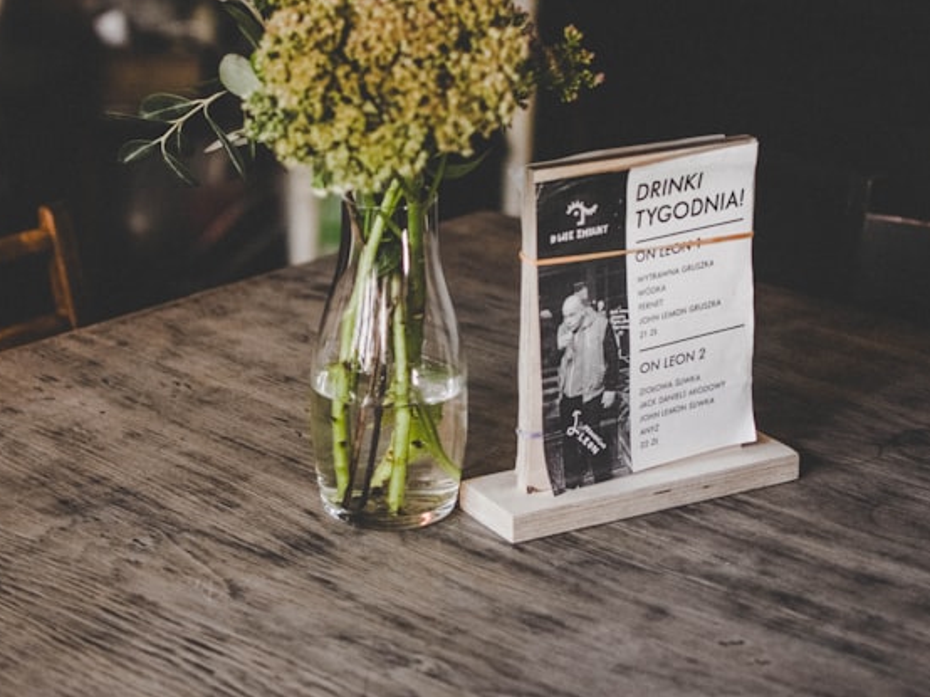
How wide must the gripper open to fit around the clear glass vase at (390, 373), in meters? Use a full sentence.
Width-wise, the clear glass vase at (390, 373) comes in at 0.09 m.

The wooden menu holder at (660, 304) — real length, in meters? Use a full sentence.
The real-world length of the wooden menu holder at (660, 304) comes to approximately 0.22 m.

What is the direct line distance between the clear glass vase at (390, 373) and the wooden menu holder at (660, 304), in meters? Use a full sentence.
The Euclidean distance from the clear glass vase at (390, 373) to the wooden menu holder at (660, 304) measures 0.16 m.

What's the distance from my viewpoint to the menu stand base, in meters? Use a full sentence.
The camera's distance to the menu stand base comes out to 1.59 m.

